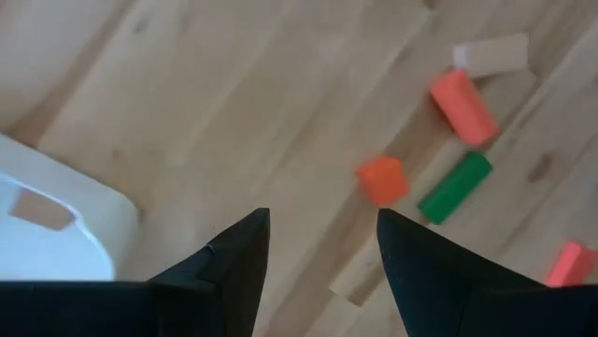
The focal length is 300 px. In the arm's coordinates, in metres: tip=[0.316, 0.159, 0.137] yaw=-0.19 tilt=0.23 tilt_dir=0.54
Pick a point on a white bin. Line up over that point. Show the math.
White bin: at (56, 225)
Going straight down, the gripper lands at: (283, 159)
Error right in the image ≈ -0.164 m
Error up in the image ≈ -0.037 m
Image right, in the arm's axes = (cos(yaw), sin(yaw)) = (cos(-0.19), sin(-0.19)) = (0.982, -0.189)
Image up, in the arm's axes = (-sin(yaw), cos(yaw)) = (0.189, 0.982)
Move = error right · image right + error up · image up = -0.164 · (0.982, -0.189) + (-0.037) · (0.189, 0.982) = (-0.168, -0.005) m
Target = tip + move = (0.316, 0.159) + (-0.168, -0.005) = (0.148, 0.154) m
Distance to move = √((-0.168)² + (-0.005)²) = 0.168 m
Lined up to begin with (within 0.02 m)? 0.168 ≥ 0.02, so no
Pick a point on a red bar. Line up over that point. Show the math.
Red bar: at (462, 106)
Going straight down, the gripper lands at: (283, 159)
Error right in the image ≈ 0.146 m
Error up in the image ≈ 0.043 m
Image right, in the arm's axes = (cos(yaw), sin(yaw)) = (cos(-0.19), sin(-0.19)) = (0.982, -0.189)
Image up, in the arm's axes = (-sin(yaw), cos(yaw)) = (0.189, 0.982)
Move = error right · image right + error up · image up = 0.146 · (0.982, -0.189) + 0.043 · (0.189, 0.982) = (0.151, 0.015) m
Target = tip + move = (0.316, 0.159) + (0.151, 0.015) = (0.467, 0.174) m
Distance to move = √(0.151² + 0.015²) = 0.152 m
Lined up to begin with (within 0.02 m)? 0.152 ≥ 0.02, so no
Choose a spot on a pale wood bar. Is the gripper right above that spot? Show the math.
Pale wood bar: at (493, 54)
Going straight down, the gripper lands at: (283, 159)
Error right in the image ≈ 0.179 m
Error up in the image ≈ 0.086 m
Image right, in the arm's axes = (cos(yaw), sin(yaw)) = (cos(-0.19), sin(-0.19)) = (0.982, -0.189)
Image up, in the arm's axes = (-sin(yaw), cos(yaw)) = (0.189, 0.982)
Move = error right · image right + error up · image up = 0.179 · (0.982, -0.189) + 0.086 · (0.189, 0.982) = (0.192, 0.051) m
Target = tip + move = (0.316, 0.159) + (0.192, 0.051) = (0.508, 0.210) m
Distance to move = √(0.192² + 0.051²) = 0.199 m
Lined up (within 0.02 m)? 0.199 ≥ 0.02, so no
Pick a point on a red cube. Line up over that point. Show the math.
Red cube: at (382, 178)
Going straight down, the gripper lands at: (283, 159)
Error right in the image ≈ 0.078 m
Error up in the image ≈ -0.014 m
Image right, in the arm's axes = (cos(yaw), sin(yaw)) = (cos(-0.19), sin(-0.19)) = (0.982, -0.189)
Image up, in the arm's axes = (-sin(yaw), cos(yaw)) = (0.189, 0.982)
Move = error right · image right + error up · image up = 0.078 · (0.982, -0.189) + (-0.014) · (0.189, 0.982) = (0.074, -0.028) m
Target = tip + move = (0.316, 0.159) + (0.074, -0.028) = (0.390, 0.131) m
Distance to move = √(0.074² + (-0.028)²) = 0.079 m
Lined up to begin with (within 0.02 m)? 0.079 ≥ 0.02, so no
